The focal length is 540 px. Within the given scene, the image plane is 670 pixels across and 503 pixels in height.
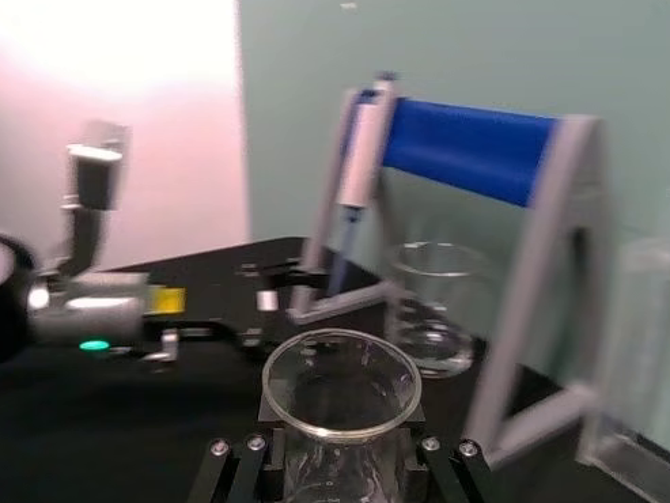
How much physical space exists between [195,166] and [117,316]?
0.730m

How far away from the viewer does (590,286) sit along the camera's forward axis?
0.446 metres

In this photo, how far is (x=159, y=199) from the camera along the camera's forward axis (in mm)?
1060

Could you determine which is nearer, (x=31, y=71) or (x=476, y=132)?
(x=476, y=132)

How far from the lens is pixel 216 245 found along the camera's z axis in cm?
115.9

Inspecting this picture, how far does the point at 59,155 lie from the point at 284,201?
41.8 cm

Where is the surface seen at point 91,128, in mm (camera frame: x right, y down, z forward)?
(-144, -73, 307)

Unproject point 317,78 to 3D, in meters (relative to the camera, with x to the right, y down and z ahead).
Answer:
(-0.028, -0.269, 0.819)

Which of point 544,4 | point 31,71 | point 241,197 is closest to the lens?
point 544,4

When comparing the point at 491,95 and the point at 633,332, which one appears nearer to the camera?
the point at 633,332

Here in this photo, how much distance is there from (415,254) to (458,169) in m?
0.144

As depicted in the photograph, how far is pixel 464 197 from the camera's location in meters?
0.609

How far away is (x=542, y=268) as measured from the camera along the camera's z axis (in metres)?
0.392

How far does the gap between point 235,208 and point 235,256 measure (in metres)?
0.324

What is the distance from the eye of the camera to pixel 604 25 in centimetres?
43.4

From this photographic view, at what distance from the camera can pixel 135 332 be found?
391mm

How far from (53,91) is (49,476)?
0.718 m

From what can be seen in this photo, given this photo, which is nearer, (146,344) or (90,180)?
(90,180)

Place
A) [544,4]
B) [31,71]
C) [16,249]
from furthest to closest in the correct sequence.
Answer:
[31,71] > [544,4] > [16,249]

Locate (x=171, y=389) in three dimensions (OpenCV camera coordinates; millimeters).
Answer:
(-159, 134, 519)

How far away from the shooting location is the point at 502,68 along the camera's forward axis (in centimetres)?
52.8

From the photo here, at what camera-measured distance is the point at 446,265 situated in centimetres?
57.1

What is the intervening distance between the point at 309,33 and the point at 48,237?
0.617m
